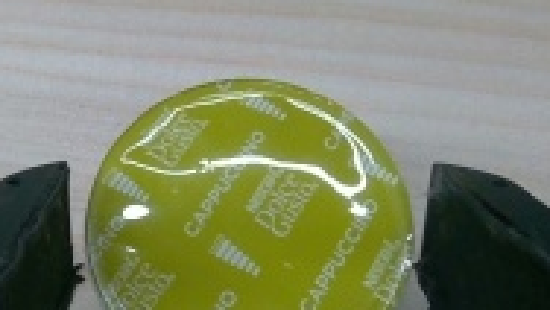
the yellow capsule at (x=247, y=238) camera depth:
3.3 inches
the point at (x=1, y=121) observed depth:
5.8 inches
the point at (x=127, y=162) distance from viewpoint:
3.4 inches
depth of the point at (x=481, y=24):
6.5 inches
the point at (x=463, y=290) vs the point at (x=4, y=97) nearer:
the point at (x=463, y=290)
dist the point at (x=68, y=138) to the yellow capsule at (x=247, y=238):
3.1 inches
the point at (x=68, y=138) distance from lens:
5.8 inches
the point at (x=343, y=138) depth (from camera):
3.5 inches
